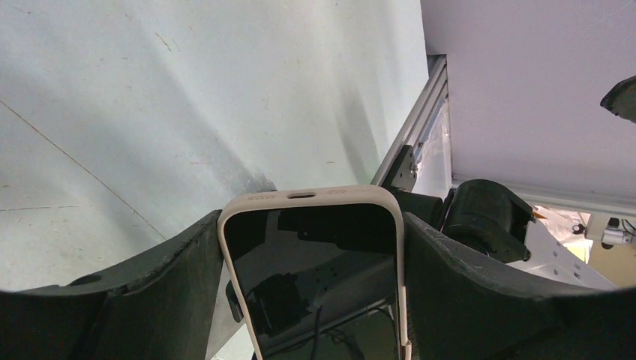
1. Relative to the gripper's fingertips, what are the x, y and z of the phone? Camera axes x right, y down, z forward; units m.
(-0.001, 0.006, -0.024)
